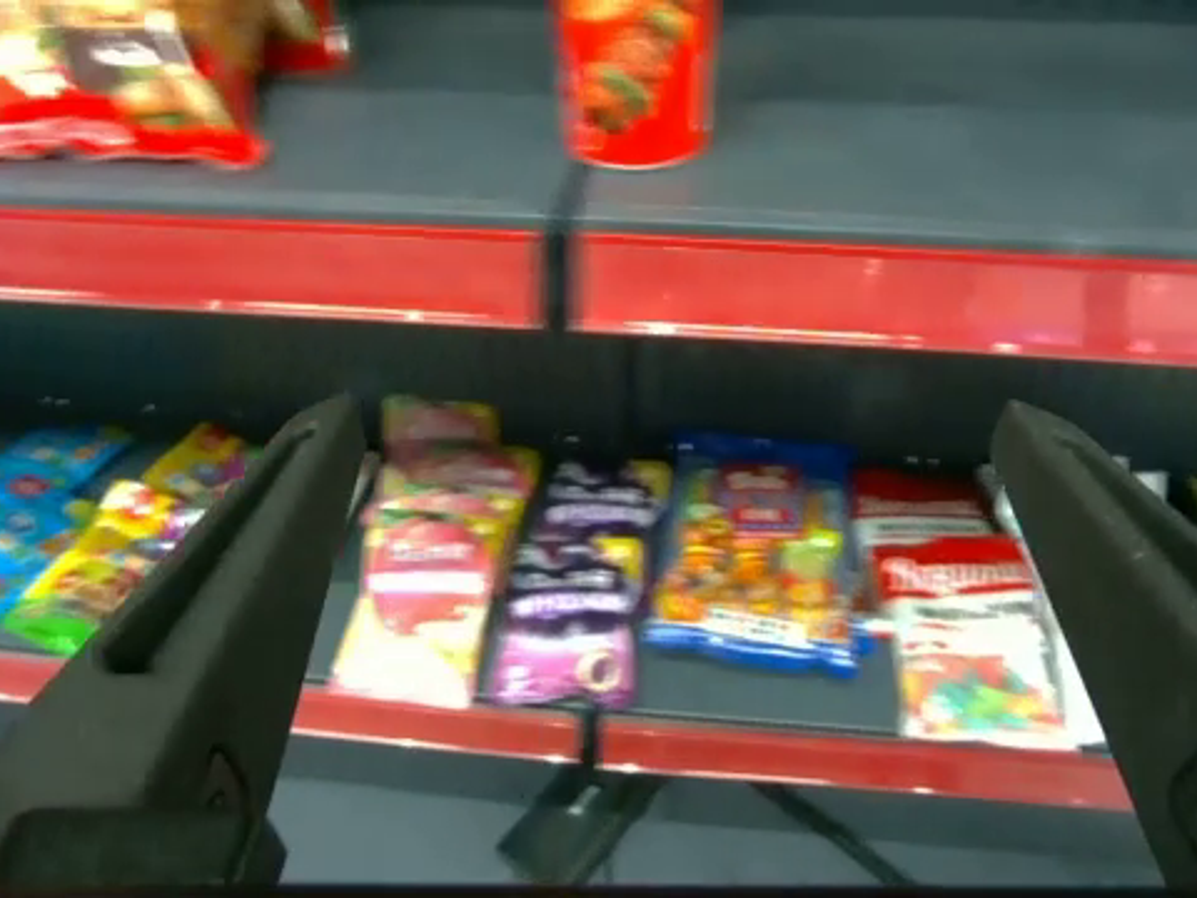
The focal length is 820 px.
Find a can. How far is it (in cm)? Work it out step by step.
Position in the image: (632, 41)
Edges: (562, 84), (709, 84)
Size in the image = 709 - 562 = 147 px
Actual size ~ 6.6 cm
Depth = focal length * actual size / size in the image = 820 * 6.6 / 147 = 36.8 cm
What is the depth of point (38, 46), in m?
0.384
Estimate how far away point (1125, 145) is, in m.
0.391
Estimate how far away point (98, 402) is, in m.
0.869
